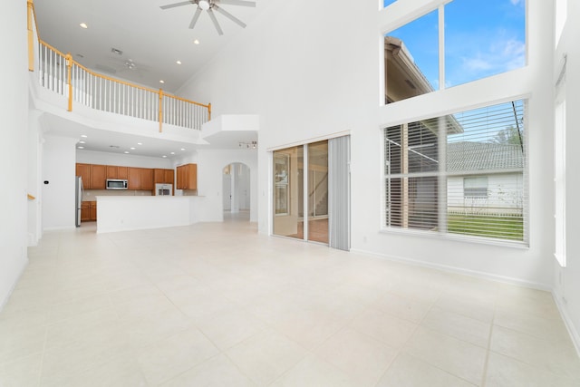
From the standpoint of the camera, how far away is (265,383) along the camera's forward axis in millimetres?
1354

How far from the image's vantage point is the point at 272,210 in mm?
6391

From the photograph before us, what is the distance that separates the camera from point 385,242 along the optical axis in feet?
13.1

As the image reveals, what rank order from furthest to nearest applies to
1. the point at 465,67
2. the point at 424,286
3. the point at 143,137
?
the point at 143,137 → the point at 465,67 → the point at 424,286

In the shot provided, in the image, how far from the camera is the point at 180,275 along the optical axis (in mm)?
3201

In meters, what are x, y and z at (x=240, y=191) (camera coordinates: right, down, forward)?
(-3.13, -0.11, 15.44)

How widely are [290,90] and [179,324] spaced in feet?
16.9

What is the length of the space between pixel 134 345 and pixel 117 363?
180 millimetres

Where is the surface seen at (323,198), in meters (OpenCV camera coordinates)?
(0.72, 0.12, 5.16)

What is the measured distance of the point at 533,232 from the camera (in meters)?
2.77

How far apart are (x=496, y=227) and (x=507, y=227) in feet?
0.37

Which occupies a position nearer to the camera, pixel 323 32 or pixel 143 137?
pixel 323 32

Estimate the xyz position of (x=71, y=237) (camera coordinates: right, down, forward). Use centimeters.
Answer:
(-536, 107, 598)

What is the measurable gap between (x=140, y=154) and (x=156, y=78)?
3230mm

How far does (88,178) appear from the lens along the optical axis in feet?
30.6

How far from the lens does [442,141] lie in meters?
3.50

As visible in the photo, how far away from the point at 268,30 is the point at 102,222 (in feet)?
22.4

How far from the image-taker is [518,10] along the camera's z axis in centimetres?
297

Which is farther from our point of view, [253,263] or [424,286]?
[253,263]

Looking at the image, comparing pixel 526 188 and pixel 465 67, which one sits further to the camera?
pixel 465 67

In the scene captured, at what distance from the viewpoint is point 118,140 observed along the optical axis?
7.78 metres

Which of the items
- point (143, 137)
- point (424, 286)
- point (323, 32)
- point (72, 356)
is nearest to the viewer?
point (72, 356)

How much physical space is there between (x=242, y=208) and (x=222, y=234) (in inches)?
358
